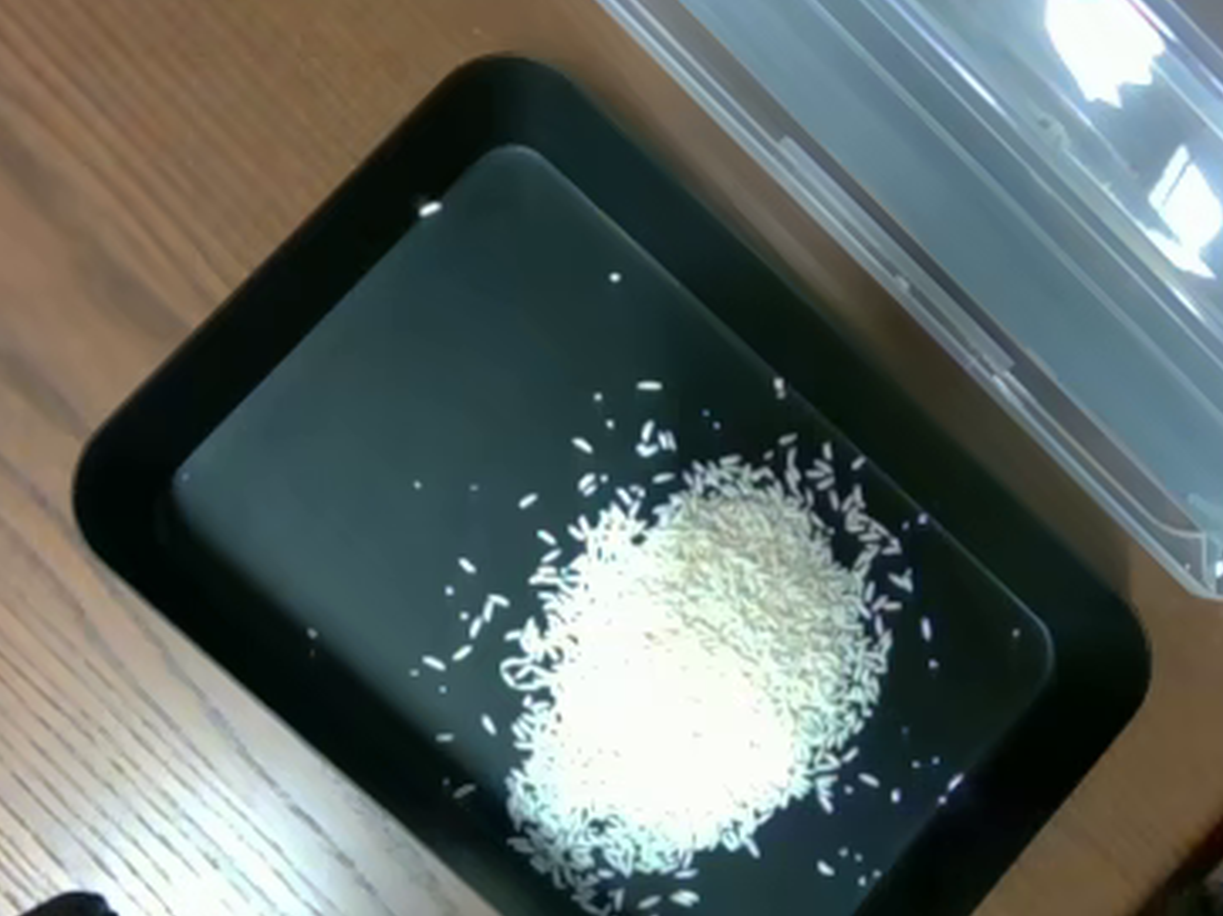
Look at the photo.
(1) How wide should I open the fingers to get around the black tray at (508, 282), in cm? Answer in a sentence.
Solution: From the image, the width of the black tray at (508, 282) is estimated at 20.5 centimetres.
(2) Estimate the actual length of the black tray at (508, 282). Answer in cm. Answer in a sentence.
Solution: In the real world, the longest dimension of the black tray at (508, 282) is about 29.5 centimetres.
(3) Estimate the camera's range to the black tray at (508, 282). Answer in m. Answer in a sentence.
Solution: The camera sees the black tray at (508, 282) at a depth of 0.348 metres.
